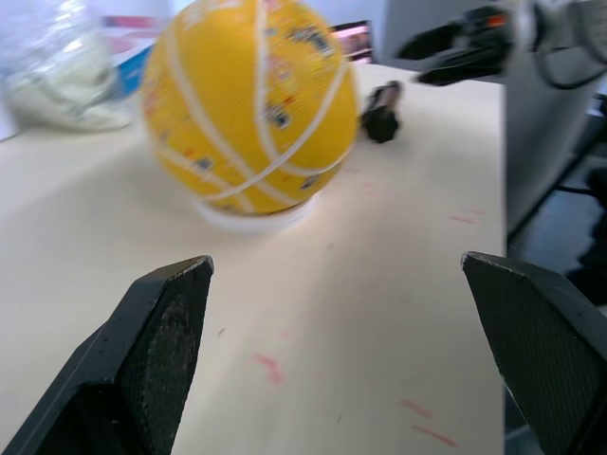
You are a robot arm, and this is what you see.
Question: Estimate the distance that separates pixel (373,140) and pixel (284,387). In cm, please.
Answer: roughly 33.0 cm

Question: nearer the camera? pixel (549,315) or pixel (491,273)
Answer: pixel (549,315)

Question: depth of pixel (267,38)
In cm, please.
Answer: roughly 22.0 cm

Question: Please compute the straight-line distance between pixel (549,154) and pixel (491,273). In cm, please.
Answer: roughly 93.3 cm

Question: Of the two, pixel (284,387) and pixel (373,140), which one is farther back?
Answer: pixel (373,140)

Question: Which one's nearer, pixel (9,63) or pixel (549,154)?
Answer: pixel (9,63)

